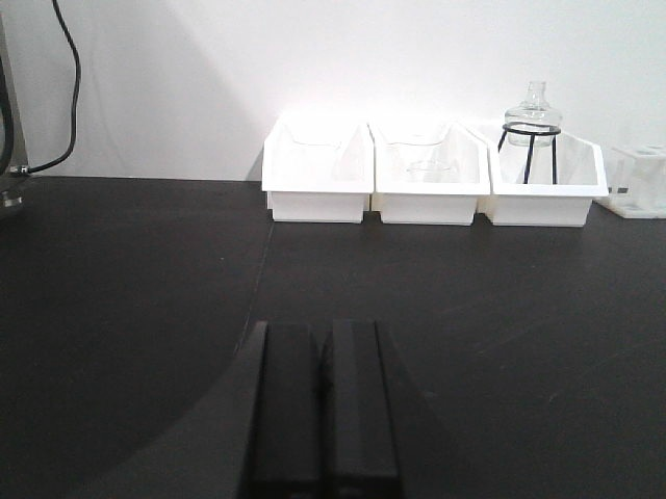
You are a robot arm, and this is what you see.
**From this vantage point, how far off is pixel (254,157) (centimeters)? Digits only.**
91.5

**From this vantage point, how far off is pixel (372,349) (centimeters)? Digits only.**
10.2

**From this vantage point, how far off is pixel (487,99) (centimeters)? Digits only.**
87.2

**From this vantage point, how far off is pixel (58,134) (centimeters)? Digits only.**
89.8

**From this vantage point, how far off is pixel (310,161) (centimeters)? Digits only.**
81.8

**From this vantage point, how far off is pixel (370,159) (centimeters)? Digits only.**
71.3

